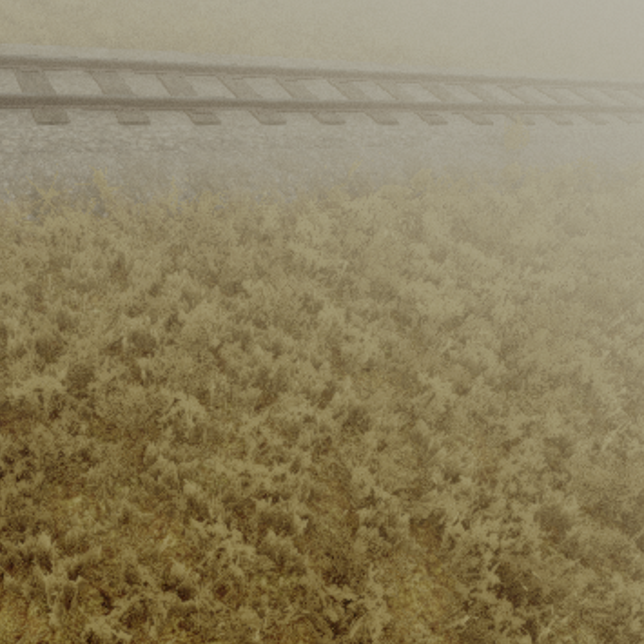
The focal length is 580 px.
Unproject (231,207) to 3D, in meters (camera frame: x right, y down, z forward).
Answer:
(-1.34, -1.58, 8.50)

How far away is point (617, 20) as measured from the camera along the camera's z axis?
1142 inches

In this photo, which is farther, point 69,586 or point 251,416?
point 251,416

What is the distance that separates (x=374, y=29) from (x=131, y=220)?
12.4 meters

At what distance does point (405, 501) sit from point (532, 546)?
1.21 m

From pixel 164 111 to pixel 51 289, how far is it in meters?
4.34

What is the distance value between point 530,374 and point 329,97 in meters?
7.33

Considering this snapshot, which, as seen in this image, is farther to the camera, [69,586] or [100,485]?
[100,485]

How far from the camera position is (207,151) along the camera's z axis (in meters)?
9.56

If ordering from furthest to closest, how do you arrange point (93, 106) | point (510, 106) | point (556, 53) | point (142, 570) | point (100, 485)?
point (556, 53), point (510, 106), point (93, 106), point (100, 485), point (142, 570)

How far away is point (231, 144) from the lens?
9.86m

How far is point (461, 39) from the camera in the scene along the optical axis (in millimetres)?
19992

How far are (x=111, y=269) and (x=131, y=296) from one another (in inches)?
39.4

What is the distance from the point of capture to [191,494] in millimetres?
4966

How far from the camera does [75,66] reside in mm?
10249

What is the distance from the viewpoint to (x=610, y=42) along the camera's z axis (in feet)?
80.3

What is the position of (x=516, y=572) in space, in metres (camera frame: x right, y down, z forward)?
(1.66, 2.19, 5.00)

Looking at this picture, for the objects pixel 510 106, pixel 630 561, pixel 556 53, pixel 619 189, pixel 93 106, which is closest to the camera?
pixel 630 561

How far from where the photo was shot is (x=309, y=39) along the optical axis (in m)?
15.6

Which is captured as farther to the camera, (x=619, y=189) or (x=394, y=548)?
(x=619, y=189)

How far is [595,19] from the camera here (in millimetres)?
27367

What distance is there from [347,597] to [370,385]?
9.53ft

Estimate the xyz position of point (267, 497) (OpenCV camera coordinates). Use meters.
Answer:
(-0.54, 1.71, 5.41)
